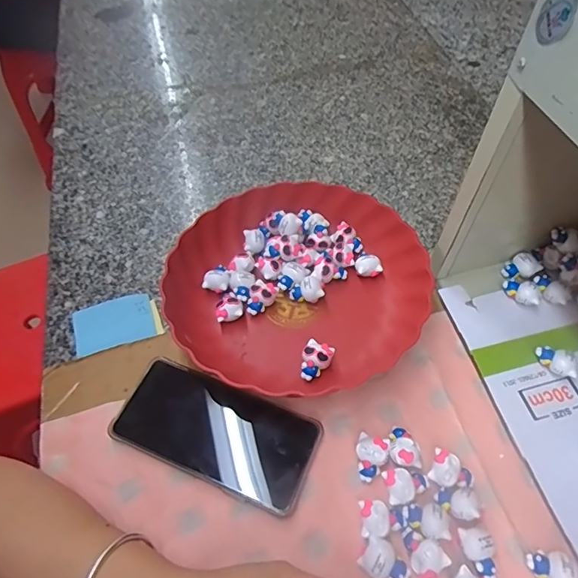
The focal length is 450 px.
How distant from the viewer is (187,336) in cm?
40.3

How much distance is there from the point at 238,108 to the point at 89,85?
0.224 meters

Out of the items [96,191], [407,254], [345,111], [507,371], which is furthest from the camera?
[345,111]

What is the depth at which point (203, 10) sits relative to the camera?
2.516ft

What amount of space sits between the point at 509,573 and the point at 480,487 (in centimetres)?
5.8

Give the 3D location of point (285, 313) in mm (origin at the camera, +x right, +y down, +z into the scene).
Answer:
(-3, 24, 440)

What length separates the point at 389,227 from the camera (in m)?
0.456

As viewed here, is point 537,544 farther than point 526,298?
No

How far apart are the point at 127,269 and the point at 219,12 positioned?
1.749 ft

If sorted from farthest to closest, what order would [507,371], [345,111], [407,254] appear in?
[345,111] > [407,254] > [507,371]

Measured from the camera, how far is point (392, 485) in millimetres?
340

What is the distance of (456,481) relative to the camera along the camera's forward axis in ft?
1.118

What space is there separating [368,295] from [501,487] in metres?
0.200

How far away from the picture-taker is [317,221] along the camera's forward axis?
0.476 m

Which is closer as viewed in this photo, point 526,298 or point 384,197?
point 526,298

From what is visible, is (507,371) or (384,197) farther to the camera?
(384,197)

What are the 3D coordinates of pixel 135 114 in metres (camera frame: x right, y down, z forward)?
(-0.213, -0.243, 0.625)

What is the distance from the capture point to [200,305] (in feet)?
1.425

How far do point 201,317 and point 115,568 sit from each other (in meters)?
0.212

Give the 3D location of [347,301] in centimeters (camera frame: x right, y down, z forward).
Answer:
(5.9, 1.2, 44.5)

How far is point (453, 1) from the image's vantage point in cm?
75.4

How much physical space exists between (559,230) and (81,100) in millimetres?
632

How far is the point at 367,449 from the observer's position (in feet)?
1.162
